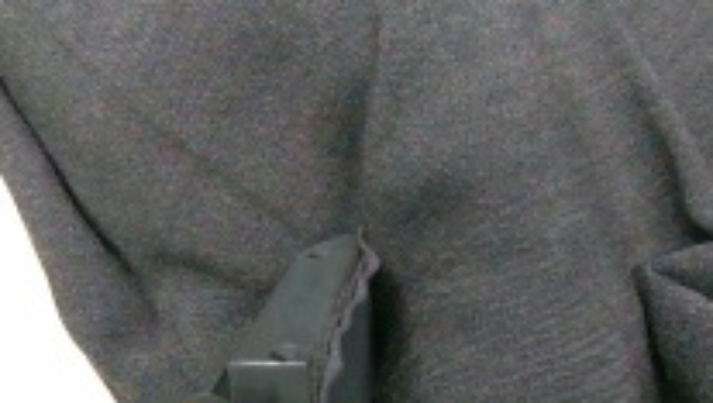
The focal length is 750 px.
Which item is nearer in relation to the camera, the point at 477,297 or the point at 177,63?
the point at 477,297

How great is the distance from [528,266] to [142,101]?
8.7 cm

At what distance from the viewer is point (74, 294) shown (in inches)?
6.15

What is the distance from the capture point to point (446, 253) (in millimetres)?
121

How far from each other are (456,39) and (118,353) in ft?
0.287

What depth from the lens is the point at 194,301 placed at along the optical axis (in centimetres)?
15.2

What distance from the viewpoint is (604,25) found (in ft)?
0.450

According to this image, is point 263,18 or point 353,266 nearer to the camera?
point 353,266

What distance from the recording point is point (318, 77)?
0.147m

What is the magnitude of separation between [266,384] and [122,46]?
0.341 feet

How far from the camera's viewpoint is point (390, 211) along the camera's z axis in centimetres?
12.6

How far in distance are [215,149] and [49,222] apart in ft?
0.129

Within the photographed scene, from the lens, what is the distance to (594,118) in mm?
127

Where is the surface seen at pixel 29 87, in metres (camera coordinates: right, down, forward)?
(-0.068, -0.023, 0.173)

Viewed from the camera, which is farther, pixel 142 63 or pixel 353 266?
pixel 142 63

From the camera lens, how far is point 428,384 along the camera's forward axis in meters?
0.111

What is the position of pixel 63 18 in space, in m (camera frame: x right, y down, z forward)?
(-0.060, -0.037, 0.170)

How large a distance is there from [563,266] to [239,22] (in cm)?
8.1

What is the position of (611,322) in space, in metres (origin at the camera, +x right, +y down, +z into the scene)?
(0.039, 0.018, 0.109)

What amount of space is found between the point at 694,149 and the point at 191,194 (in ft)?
0.312

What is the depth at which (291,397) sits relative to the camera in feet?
0.263
